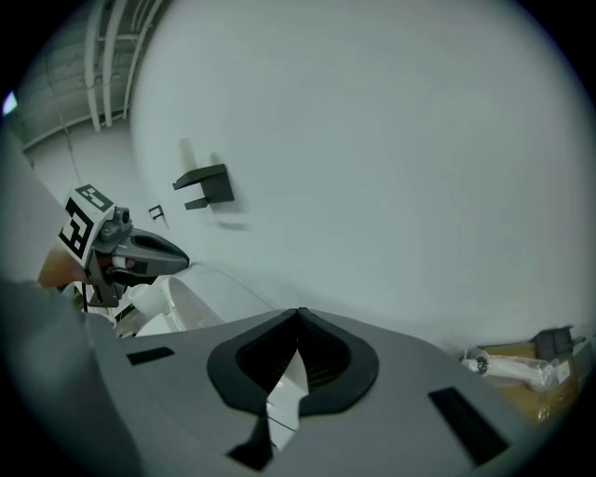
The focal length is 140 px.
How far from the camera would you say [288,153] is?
217 mm

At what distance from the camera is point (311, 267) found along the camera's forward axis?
1.047 ft

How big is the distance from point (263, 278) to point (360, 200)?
14.97 inches

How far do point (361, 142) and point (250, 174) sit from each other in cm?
22.5

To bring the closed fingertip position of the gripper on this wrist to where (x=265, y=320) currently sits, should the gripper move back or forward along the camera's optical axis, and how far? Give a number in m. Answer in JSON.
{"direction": "back", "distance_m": 0.020}

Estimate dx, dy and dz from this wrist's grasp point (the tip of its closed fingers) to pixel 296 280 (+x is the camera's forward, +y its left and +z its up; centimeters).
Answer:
(26.4, -0.2, -5.4)

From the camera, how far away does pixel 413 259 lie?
19.4cm

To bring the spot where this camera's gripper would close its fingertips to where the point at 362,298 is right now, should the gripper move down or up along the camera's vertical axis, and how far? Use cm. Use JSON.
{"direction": "down", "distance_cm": 7.6}

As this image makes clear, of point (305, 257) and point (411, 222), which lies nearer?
point (411, 222)

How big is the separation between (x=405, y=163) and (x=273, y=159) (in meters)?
0.213

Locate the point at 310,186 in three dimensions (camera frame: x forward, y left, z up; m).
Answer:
(0.229, -0.021, 0.092)

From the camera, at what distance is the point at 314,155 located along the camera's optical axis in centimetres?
20.0

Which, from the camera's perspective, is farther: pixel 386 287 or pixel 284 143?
pixel 386 287

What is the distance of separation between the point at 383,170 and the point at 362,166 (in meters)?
0.029

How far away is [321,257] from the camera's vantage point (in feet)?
0.951

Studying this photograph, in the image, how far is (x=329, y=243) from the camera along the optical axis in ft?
0.869

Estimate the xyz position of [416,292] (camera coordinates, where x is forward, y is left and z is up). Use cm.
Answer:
(21.4, -22.6, -9.7)

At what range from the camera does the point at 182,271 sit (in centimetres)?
16.4

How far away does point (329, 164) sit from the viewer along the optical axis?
196 mm

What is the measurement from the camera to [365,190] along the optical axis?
189 millimetres

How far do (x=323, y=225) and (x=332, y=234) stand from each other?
0.075 feet

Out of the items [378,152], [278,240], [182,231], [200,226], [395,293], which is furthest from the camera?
[182,231]

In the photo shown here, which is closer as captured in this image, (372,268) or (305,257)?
(372,268)

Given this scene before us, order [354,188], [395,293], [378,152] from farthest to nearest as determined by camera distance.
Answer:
[395,293]
[354,188]
[378,152]

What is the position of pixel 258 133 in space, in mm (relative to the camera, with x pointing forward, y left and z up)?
(222, 75, 203)

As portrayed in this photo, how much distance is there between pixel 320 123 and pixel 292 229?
0.198 meters

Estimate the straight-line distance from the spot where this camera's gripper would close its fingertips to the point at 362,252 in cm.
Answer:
18.2
